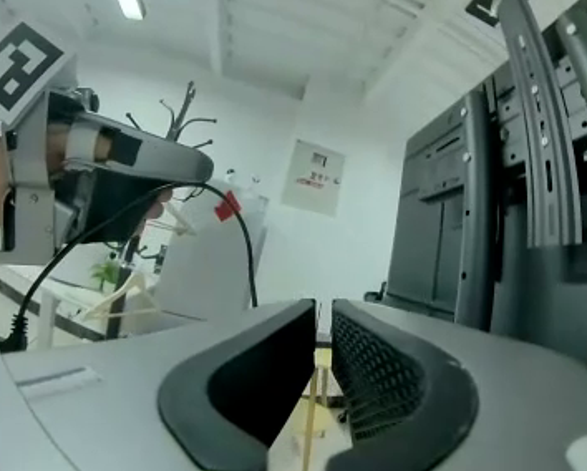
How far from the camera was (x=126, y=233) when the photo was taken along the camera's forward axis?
0.635ft

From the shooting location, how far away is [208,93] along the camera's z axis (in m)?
2.104

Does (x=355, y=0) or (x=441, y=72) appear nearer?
(x=355, y=0)

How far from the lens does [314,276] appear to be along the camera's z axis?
201.3 centimetres

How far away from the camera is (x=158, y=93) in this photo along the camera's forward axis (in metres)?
2.015

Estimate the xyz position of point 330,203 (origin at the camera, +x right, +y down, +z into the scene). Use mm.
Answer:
(311, -266, 2064)

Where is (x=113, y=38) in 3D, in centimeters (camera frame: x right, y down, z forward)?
(-208.5, -201.2, 192.7)

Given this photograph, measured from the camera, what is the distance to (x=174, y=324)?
143.5 centimetres

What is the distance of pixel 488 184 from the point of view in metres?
0.294

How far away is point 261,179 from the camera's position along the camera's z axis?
1.647 m

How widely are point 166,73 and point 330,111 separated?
170.2 cm

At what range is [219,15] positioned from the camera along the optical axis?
1.444 metres

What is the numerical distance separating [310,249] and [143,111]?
1.974 meters

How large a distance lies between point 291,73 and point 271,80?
0.218 m

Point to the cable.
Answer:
(244, 239)

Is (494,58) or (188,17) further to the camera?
(188,17)

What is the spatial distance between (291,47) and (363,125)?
39.93 inches

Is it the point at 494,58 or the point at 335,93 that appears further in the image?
the point at 335,93
